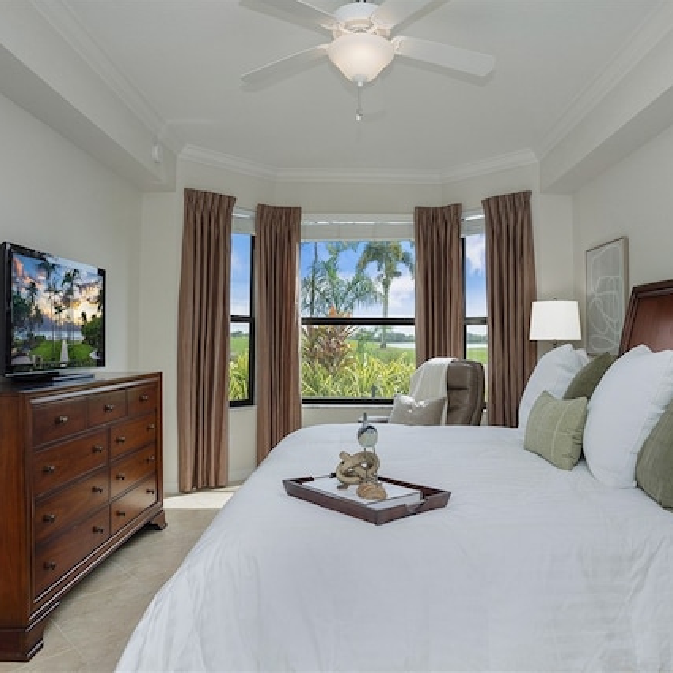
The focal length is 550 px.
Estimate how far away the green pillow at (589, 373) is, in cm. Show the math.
Endpoints: (605, 352), (574, 399)
Actual size ≈ 26.2 cm
Apparent size = √((605 − 574)² + (399 − 352)²) = 56 px
Depth = focal length × actual size ÷ apparent size = 550 × 26.2 ÷ 56 = 257.3 cm
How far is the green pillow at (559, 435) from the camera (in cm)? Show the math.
Endpoints: (574, 398), (562, 470)
Actual size ≈ 28.7 cm
Apparent size = √((574 − 562)² + (470 − 398)²) = 73 px
Depth = focal length × actual size ÷ apparent size = 550 × 28.7 ÷ 73 = 216.2 cm
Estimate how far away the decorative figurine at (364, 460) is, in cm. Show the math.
Endpoints: (364, 414), (376, 501)
Actual size ≈ 26.3 cm
Apparent size = √((376 − 364)² + (501 − 414)²) = 88 px
Depth = focal length × actual size ÷ apparent size = 550 × 26.3 ÷ 88 = 164.4 cm
